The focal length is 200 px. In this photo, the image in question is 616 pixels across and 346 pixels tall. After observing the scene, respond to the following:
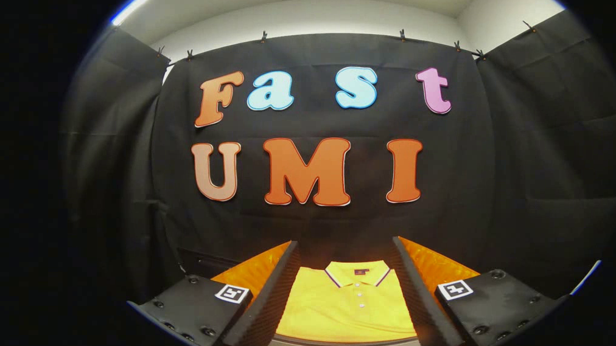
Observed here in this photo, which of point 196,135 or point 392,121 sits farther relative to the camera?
point 196,135

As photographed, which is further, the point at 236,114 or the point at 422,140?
the point at 236,114

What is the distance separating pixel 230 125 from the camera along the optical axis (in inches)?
34.29

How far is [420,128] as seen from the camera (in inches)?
29.16

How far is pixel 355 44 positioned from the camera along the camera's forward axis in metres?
0.783

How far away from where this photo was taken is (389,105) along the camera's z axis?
0.756 metres

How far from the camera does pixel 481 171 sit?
0.678 m

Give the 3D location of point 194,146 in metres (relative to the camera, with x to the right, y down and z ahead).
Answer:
(-0.614, -0.145, 0.905)

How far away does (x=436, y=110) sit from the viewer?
716mm

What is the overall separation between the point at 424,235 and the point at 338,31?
136.8 cm

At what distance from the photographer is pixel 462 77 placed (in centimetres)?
68.4

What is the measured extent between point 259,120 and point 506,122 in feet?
4.089

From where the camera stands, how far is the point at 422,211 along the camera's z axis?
762mm

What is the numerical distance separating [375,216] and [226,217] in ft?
2.343

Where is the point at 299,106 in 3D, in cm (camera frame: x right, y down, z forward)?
(-4.8, -33.4, 82.6)

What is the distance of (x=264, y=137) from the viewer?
847 millimetres

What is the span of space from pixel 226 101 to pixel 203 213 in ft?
2.205

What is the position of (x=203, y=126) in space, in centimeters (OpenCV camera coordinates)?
(-56.5, -25.8, 89.5)

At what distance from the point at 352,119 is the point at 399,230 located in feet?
2.000

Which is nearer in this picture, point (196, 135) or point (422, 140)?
point (422, 140)

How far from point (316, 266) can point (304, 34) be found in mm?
1403
